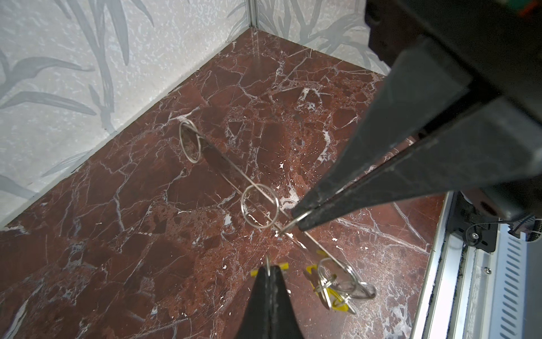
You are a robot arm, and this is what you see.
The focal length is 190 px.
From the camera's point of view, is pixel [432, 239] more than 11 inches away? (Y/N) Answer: Y
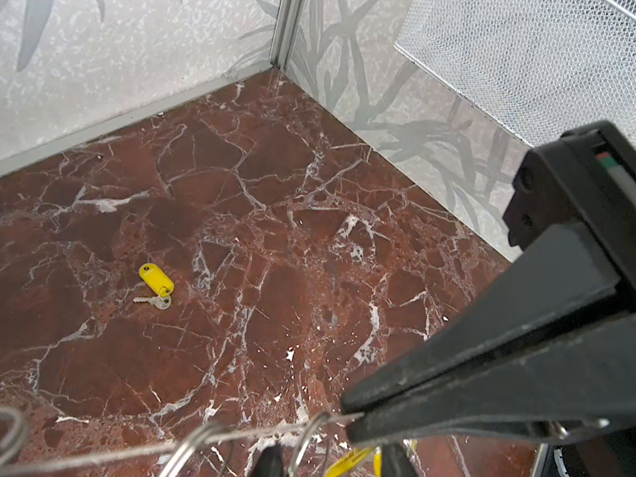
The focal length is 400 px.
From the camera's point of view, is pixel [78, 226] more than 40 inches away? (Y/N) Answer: N
